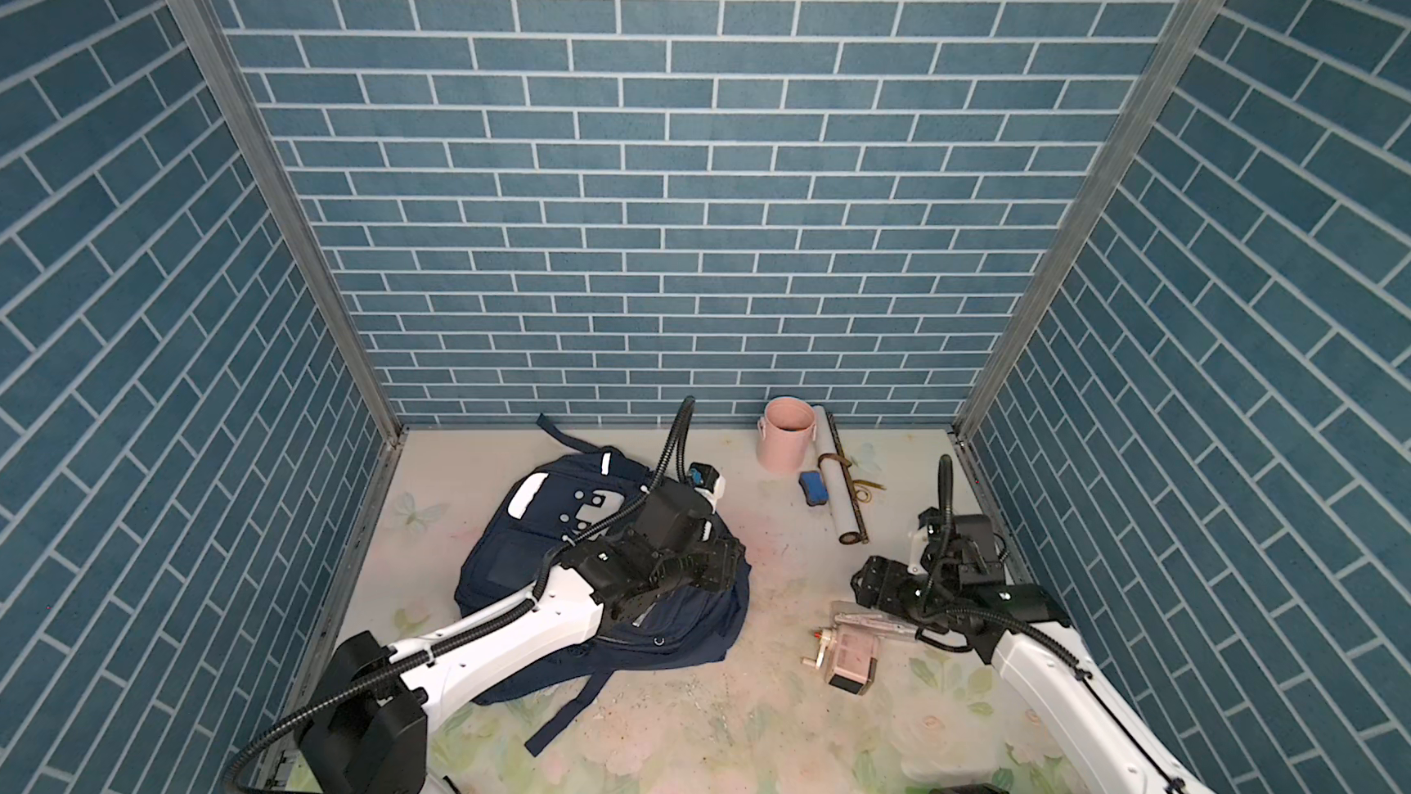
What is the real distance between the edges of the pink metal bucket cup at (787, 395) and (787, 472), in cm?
14.8
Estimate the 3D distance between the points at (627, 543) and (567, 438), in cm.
62.1
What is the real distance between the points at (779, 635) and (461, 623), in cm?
58.8
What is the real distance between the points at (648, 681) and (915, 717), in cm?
39.1
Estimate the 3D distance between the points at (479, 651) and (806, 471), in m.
0.821
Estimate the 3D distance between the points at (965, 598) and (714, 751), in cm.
42.2
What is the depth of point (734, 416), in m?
1.257
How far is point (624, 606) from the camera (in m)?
0.570
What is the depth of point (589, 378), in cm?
117.7
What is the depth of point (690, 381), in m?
1.185
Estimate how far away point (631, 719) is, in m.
0.866
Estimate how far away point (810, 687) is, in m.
0.900
